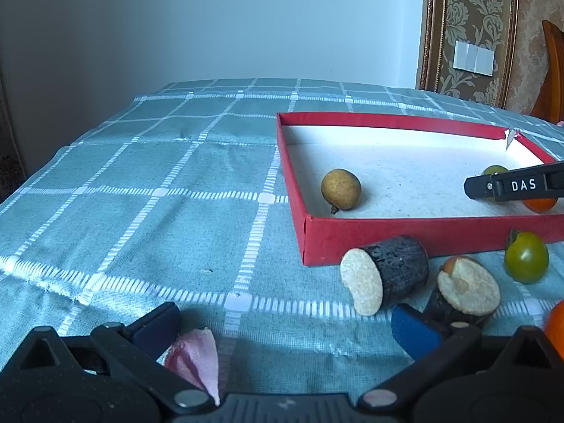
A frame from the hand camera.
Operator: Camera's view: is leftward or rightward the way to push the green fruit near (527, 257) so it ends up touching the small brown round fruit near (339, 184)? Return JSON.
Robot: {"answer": "leftward"}
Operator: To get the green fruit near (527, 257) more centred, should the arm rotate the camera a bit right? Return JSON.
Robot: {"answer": "yes"}
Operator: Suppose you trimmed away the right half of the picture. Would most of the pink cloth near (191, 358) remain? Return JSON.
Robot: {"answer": "yes"}
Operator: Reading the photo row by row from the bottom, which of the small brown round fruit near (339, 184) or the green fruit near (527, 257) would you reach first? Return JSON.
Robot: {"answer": "the green fruit"}
